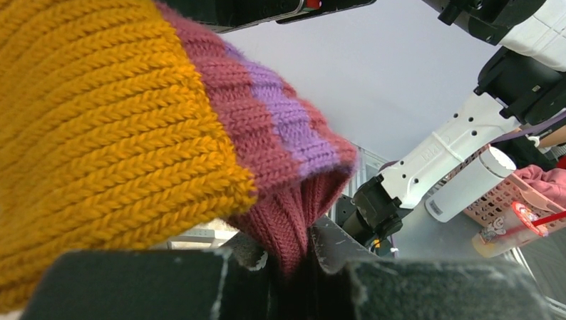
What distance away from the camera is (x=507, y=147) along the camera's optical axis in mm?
802

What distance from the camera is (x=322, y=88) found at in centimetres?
74.3

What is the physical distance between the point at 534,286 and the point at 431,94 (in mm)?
769

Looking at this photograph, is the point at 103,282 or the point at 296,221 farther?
the point at 296,221

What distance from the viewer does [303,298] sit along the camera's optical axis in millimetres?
79

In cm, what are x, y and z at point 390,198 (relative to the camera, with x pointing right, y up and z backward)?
(16.9, -6.0, -47.9)

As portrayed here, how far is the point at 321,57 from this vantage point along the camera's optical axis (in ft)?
2.289

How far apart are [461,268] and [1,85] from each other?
0.082 m

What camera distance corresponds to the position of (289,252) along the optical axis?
7.8cm

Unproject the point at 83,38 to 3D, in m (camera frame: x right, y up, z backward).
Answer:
(-0.038, 0.023, -0.059)

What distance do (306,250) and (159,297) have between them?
52 millimetres

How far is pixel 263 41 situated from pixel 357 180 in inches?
15.28

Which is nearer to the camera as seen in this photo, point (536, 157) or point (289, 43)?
point (289, 43)

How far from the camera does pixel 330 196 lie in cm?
9.6

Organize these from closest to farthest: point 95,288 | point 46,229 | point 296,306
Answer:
point 95,288
point 46,229
point 296,306

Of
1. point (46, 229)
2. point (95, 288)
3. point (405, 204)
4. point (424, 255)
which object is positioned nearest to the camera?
point (95, 288)

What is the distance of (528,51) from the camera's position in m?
0.294

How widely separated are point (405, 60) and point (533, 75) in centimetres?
34.7

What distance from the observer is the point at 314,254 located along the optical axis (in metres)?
0.080

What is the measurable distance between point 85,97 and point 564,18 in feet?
1.259

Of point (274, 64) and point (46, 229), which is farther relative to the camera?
point (274, 64)

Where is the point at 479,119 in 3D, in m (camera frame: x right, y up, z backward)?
(0.258, 0.054, -0.393)

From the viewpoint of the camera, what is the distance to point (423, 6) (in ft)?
1.953
